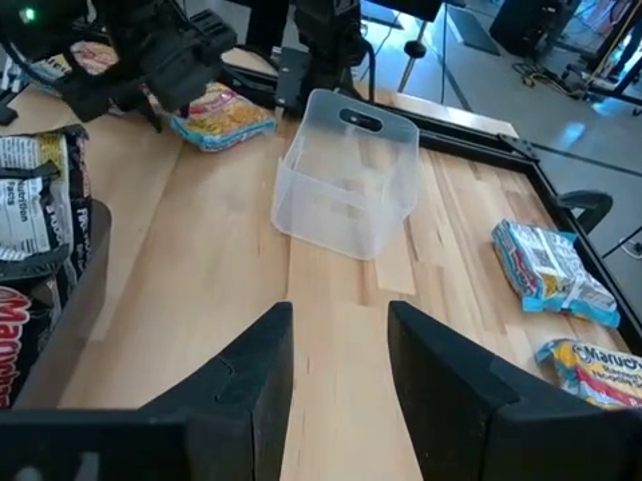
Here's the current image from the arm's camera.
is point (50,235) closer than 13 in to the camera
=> Yes
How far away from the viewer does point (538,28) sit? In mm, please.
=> About 4447 mm.
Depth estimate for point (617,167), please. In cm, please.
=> It's 316.5 cm away.
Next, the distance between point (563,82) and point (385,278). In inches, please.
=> Approximately 181.9 in.
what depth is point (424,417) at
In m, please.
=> I'd say 0.083 m.
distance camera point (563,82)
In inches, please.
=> It's about 164.9 in away.
